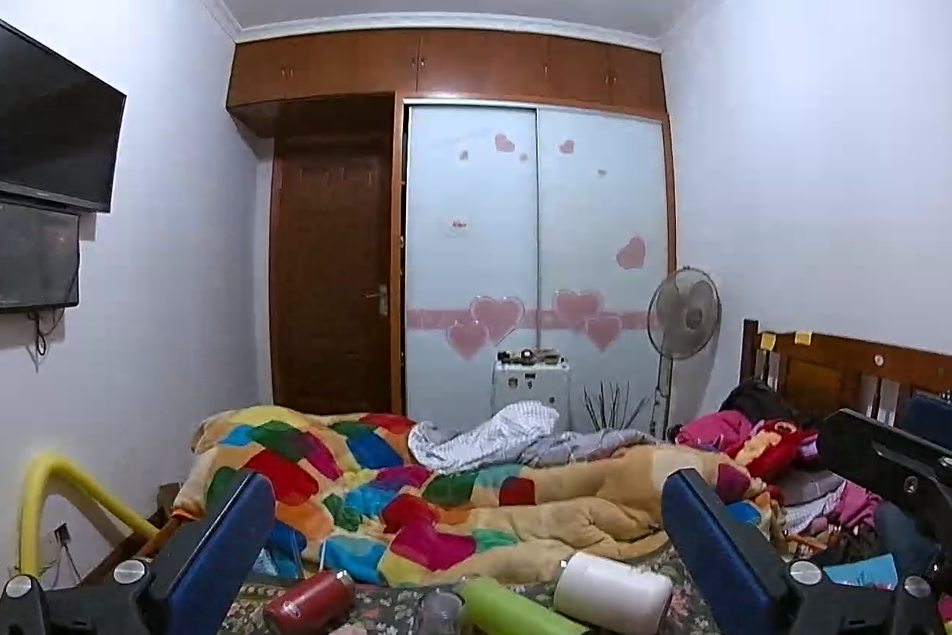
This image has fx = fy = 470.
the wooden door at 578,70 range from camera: 225.2 cm
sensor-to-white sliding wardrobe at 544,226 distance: 237.2 cm
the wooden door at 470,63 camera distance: 221.1 cm
